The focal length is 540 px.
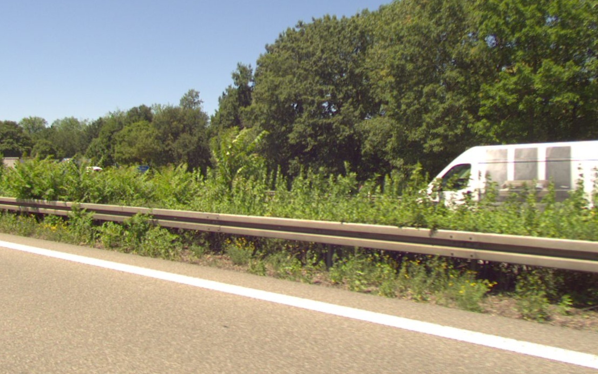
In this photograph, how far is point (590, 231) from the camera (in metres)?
5.97

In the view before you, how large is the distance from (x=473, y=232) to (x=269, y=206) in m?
3.91

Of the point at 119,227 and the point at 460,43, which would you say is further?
the point at 460,43

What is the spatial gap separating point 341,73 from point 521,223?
45106mm

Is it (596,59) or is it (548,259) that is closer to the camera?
(548,259)

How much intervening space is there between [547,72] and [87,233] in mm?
34561

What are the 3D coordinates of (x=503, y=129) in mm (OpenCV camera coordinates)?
(12489, -3513, 34741)

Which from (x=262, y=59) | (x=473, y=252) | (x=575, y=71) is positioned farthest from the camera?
(x=262, y=59)

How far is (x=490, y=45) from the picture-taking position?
114 ft

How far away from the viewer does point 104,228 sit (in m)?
10.4

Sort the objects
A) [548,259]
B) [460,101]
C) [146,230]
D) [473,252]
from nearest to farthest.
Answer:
[548,259]
[473,252]
[146,230]
[460,101]

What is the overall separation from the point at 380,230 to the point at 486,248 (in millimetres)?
1271

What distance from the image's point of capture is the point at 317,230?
7542 millimetres

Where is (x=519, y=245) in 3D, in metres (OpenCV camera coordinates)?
(2.33, 0.60, 6.09)

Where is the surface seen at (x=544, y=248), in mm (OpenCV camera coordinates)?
(2529, 614, 5969)

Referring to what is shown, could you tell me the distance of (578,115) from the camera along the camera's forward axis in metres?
39.1

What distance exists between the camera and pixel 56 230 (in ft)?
35.5

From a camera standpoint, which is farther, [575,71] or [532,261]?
[575,71]

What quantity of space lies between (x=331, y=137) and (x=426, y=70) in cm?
1269

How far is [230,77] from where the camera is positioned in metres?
70.0

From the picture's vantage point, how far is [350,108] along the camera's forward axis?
48138 millimetres

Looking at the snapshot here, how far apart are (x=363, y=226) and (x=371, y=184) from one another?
1.81 metres

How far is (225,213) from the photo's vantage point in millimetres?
8480
